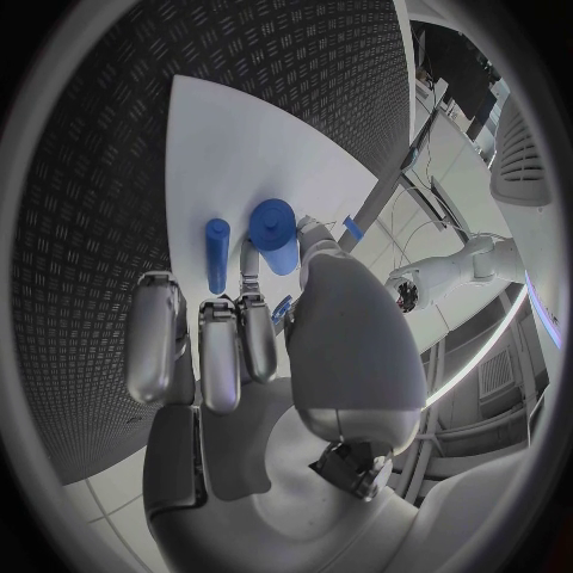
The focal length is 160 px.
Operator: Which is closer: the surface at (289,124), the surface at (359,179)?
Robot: Comparing how far the surface at (289,124) and the surface at (359,179) are from the camera, the nearer is the surface at (289,124).
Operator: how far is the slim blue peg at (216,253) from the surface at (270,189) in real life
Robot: The direct distance between the surface at (270,189) and the slim blue peg at (216,253) works out to 52 mm.
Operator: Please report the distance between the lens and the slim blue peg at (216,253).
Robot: The slim blue peg at (216,253) is at a depth of 85 mm.
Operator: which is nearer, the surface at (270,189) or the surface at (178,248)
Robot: Of the surface at (270,189) and the surface at (178,248), the lower depth value goes to the surface at (178,248).
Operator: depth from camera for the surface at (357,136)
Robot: Looking through the camera, the surface at (357,136) is about 131 mm away.
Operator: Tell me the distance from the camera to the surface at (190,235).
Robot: The distance from the camera to the surface at (190,235) is 80 mm.
